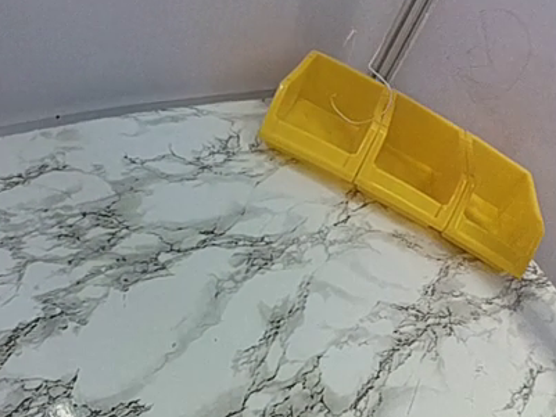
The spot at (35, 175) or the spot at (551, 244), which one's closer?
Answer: spot at (35, 175)
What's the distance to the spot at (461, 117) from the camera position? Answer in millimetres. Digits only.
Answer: 718
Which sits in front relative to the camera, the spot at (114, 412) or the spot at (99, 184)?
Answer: spot at (114, 412)
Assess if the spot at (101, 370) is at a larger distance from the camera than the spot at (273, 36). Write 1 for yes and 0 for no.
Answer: 0
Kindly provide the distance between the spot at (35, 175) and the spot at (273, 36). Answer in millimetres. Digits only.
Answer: 367
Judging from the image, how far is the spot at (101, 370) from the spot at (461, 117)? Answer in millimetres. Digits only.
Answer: 650
